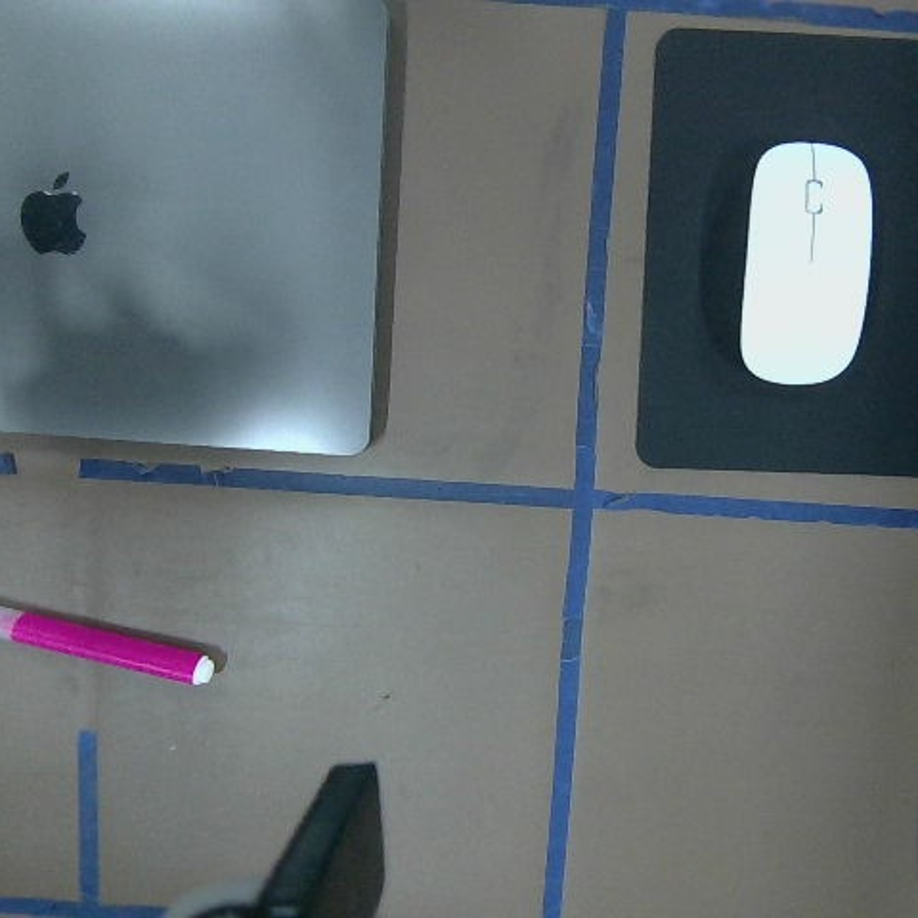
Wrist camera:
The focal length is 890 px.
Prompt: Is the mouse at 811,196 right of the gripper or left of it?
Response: Right.

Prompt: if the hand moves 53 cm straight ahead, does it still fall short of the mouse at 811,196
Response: no

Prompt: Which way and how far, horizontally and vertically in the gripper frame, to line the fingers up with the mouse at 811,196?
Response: 9.4 cm right, 15.0 cm up.

